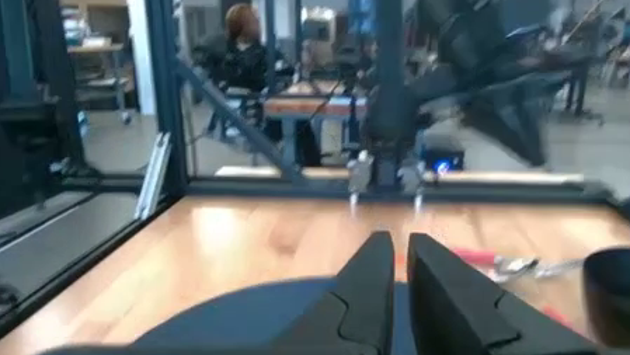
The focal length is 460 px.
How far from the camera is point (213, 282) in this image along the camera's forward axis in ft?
1.683

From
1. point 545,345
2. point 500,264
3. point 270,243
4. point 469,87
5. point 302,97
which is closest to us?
point 545,345

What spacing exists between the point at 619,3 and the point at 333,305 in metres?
4.831

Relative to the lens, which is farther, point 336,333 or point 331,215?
point 331,215

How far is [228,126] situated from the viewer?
2.704ft

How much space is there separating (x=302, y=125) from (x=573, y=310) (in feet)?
5.338

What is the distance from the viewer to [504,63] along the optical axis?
380 millimetres

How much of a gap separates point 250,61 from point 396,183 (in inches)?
64.87

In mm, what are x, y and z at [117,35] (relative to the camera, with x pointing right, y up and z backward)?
(-1642, 1187, -3940)

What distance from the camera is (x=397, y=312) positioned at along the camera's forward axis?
16.25 inches

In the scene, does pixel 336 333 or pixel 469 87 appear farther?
pixel 469 87

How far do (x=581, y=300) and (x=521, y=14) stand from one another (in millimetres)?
293

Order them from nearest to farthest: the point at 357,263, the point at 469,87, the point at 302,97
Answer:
the point at 357,263
the point at 469,87
the point at 302,97

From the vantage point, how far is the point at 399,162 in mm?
746

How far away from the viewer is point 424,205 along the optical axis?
28.79 inches

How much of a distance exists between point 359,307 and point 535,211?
0.717m

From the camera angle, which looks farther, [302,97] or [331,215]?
[302,97]

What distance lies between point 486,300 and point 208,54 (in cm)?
210.5

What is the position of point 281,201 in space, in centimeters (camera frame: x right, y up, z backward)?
(-5.5, -4.0, -77.8)

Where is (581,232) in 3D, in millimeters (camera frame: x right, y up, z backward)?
(380, -78, -608)

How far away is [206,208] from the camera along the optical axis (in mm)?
757

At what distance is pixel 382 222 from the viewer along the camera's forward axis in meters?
0.669

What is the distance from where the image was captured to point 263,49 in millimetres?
2326
